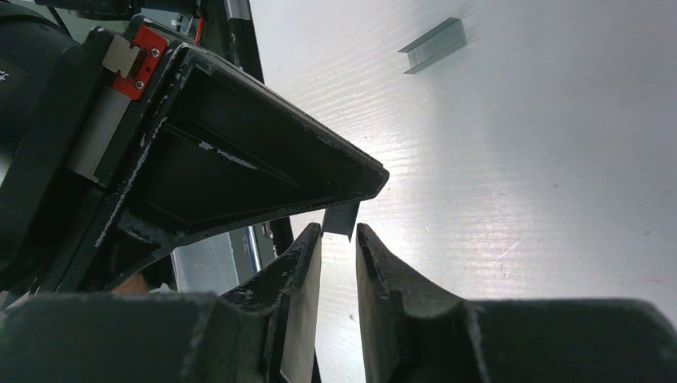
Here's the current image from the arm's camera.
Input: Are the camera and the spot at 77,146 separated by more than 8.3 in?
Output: No.
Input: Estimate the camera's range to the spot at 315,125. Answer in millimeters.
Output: 121
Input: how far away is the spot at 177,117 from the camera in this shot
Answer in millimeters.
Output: 107
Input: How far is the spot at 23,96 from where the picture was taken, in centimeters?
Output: 9.9
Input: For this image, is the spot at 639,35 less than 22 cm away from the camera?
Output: Yes.
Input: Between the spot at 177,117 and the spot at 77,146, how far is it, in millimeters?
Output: 28
